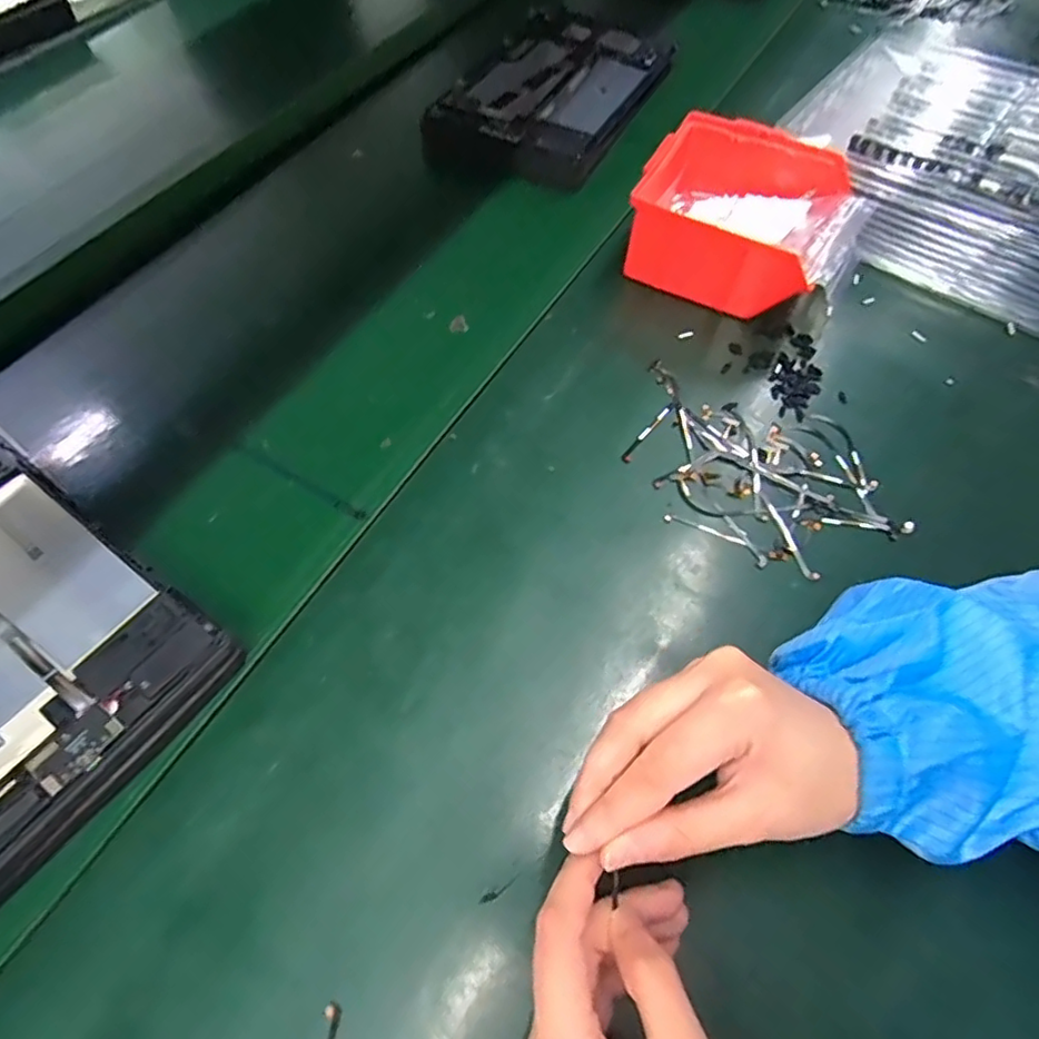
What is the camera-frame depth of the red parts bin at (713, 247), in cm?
47.7
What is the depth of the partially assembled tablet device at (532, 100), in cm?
60.9
